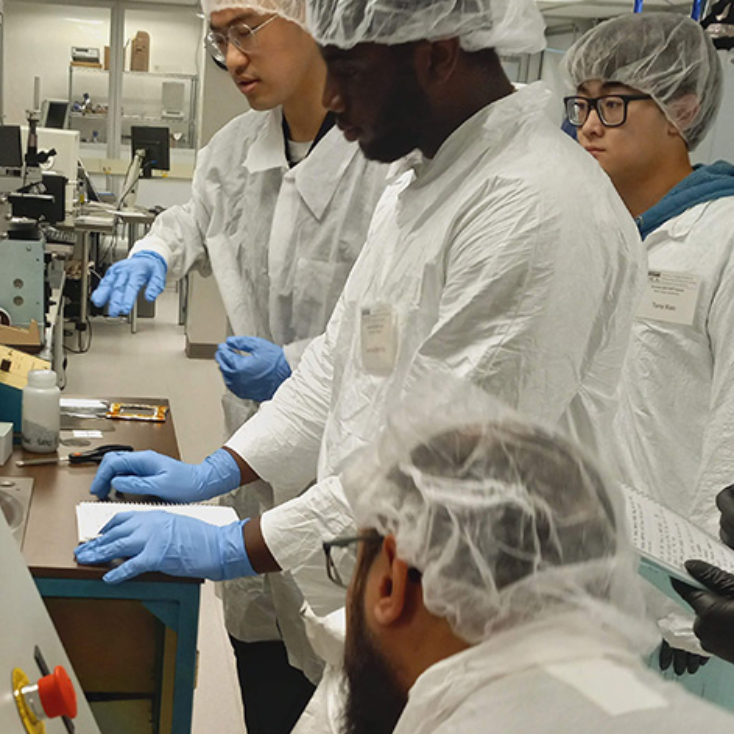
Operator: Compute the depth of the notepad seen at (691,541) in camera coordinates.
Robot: 1.69 meters
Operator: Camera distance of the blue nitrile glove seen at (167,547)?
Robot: 1.77 meters
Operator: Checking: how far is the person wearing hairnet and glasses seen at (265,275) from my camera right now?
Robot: 2.57 meters
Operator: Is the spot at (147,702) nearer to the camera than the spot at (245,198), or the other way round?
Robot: the spot at (147,702)
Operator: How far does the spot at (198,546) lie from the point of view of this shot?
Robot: 1.78 meters
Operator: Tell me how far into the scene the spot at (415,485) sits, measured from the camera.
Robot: 1.21 meters
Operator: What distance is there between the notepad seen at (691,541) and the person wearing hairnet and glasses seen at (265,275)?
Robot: 1.11 meters
